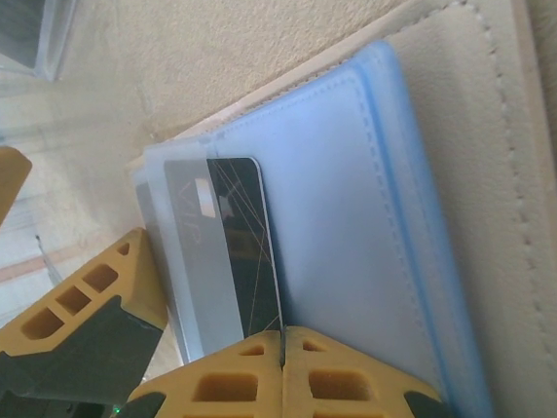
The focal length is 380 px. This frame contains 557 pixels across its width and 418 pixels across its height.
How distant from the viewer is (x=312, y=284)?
8.6cm

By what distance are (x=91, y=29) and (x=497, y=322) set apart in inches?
6.93

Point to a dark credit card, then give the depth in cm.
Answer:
[251,260], 9.9 cm

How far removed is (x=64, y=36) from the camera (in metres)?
0.188

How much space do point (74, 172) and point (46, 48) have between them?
0.091 metres

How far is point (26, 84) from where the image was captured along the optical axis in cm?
30.4

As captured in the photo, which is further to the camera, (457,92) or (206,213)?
(206,213)

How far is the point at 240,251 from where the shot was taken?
102mm

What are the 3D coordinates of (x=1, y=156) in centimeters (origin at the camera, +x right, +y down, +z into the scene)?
(-14.0, -2.7, 19.4)

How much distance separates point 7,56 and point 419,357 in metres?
0.248

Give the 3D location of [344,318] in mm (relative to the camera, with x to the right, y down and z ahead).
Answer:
(14, 23, 80)

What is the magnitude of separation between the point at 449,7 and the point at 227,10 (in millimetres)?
54

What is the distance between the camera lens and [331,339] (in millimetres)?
84

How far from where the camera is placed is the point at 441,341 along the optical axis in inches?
2.49

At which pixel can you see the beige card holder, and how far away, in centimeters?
(471, 123), 5.4 centimeters

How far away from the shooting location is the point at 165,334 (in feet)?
0.647

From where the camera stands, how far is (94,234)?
0.916 ft

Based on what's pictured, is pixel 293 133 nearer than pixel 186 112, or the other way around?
pixel 293 133
